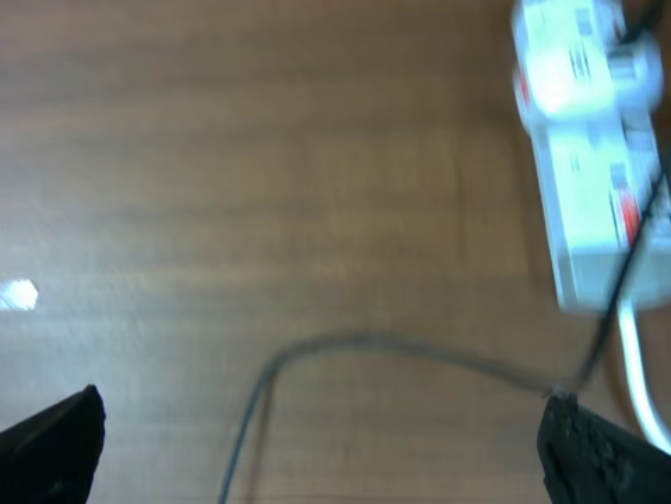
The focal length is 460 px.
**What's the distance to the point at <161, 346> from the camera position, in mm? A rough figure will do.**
284 mm.

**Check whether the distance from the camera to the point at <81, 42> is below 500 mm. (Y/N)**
Y.

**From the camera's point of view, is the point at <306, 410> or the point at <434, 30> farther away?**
The point at <434, 30>.

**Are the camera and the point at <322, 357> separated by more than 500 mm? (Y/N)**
N.

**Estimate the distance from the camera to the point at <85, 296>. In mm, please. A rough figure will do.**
298 mm.

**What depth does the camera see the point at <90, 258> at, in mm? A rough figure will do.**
305 mm.

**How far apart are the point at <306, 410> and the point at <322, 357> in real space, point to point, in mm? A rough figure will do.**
32 mm.

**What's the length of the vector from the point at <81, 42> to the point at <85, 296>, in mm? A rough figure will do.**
212 mm.

